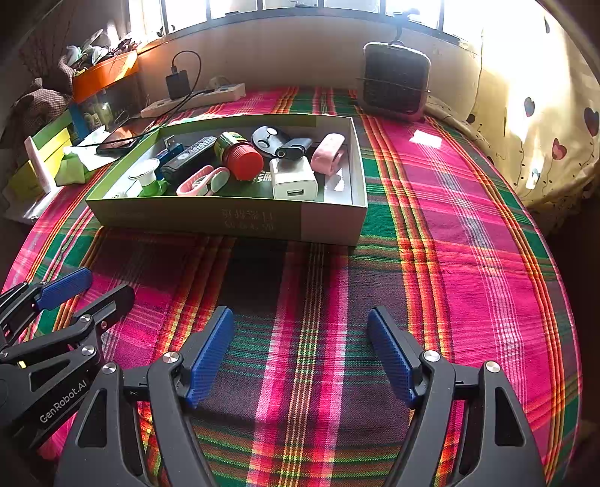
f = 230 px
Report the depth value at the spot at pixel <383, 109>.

0.308 m

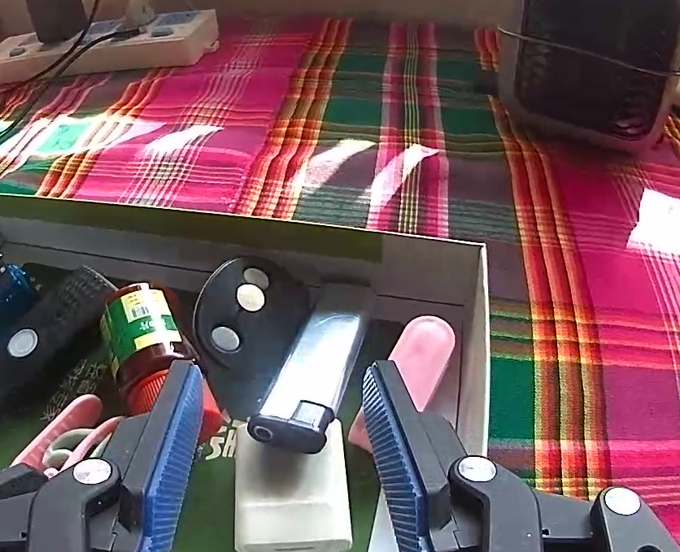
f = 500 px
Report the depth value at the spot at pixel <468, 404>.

0.158 m

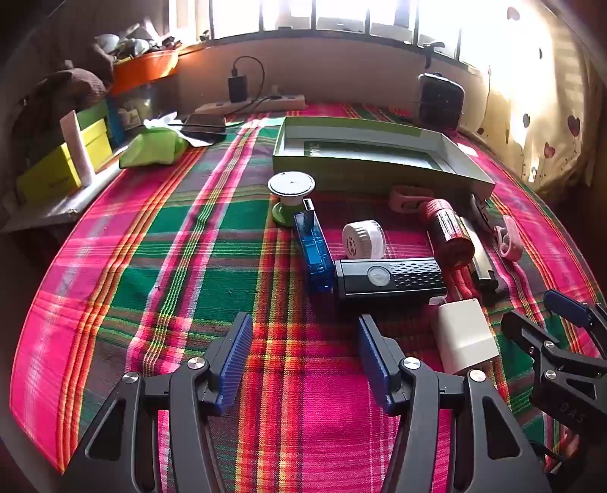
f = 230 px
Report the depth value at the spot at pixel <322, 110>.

0.446 m

